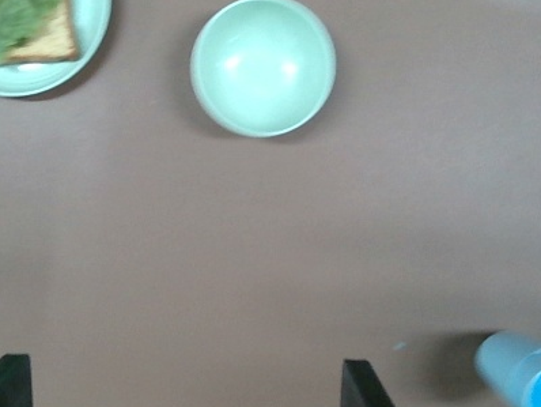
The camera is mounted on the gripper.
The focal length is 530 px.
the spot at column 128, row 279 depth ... 22.1 in.
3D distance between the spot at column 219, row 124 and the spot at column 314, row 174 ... 4.6 in.
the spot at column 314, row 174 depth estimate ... 22.7 in.
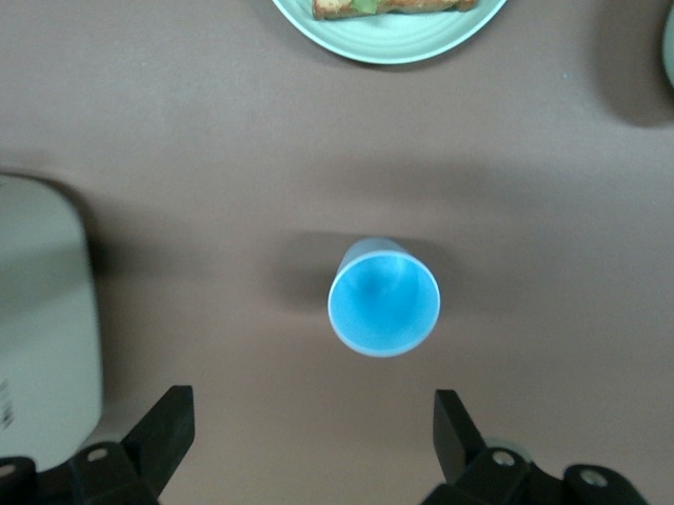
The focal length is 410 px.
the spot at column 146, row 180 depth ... 13.2 in.
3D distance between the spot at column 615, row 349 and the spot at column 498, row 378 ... 4.4 in.
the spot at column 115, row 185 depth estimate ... 13.2 in.
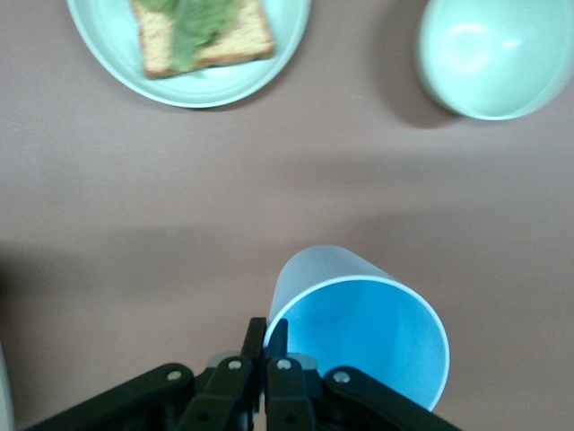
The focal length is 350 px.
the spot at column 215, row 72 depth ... 12.5 in.
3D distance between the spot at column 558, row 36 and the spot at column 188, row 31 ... 12.6 in.
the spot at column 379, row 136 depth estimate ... 13.9 in.
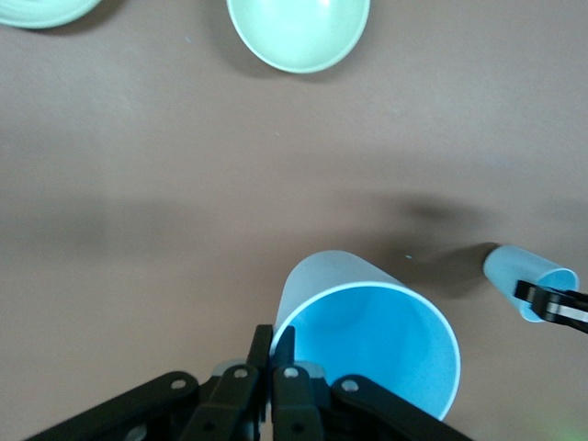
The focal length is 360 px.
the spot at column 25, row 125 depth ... 14.9 in.
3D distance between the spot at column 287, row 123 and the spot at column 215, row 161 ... 3.7 in.
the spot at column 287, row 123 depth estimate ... 16.3 in.
